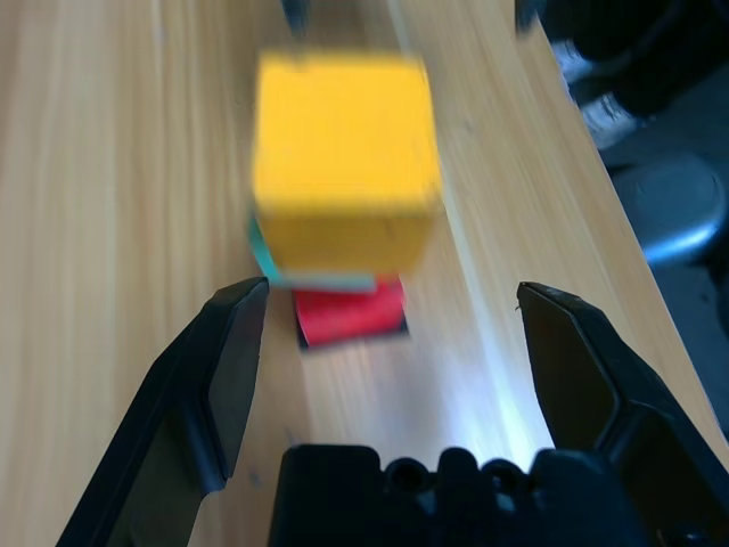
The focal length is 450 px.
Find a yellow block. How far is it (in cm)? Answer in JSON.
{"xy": [347, 190], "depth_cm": 9.1}
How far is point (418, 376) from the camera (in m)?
0.19
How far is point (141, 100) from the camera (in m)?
0.24
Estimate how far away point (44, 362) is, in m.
0.18
